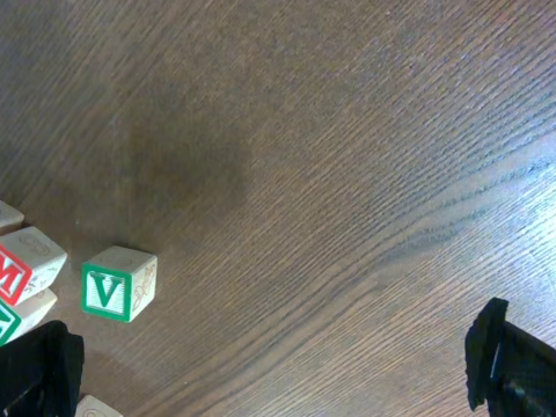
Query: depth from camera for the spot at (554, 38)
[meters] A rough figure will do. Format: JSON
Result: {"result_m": 0.17}
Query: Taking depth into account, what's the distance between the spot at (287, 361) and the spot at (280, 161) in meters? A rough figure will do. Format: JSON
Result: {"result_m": 0.12}
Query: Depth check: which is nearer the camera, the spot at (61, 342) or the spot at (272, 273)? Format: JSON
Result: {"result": "spot at (61, 342)"}
